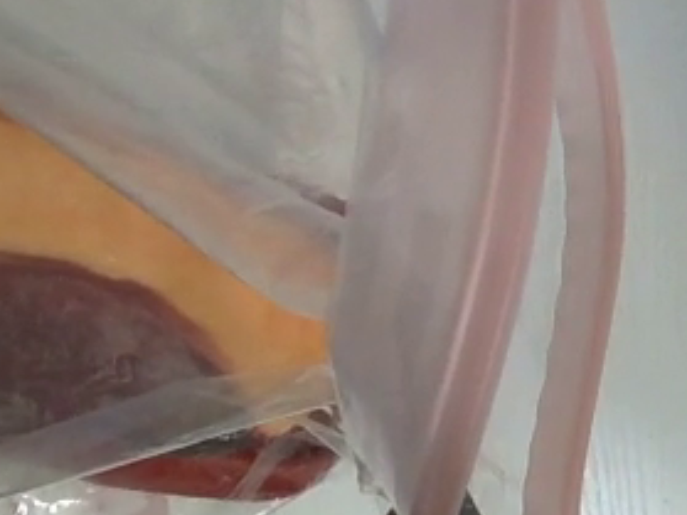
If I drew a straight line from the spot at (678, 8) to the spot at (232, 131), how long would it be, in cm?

16.6 centimetres

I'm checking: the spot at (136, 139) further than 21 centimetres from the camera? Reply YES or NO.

YES

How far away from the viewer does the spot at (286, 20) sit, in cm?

28.4 centimetres

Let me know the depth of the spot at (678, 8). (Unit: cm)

34.0 centimetres

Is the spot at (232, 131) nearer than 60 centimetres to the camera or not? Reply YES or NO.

YES

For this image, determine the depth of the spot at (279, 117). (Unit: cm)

28.7 centimetres

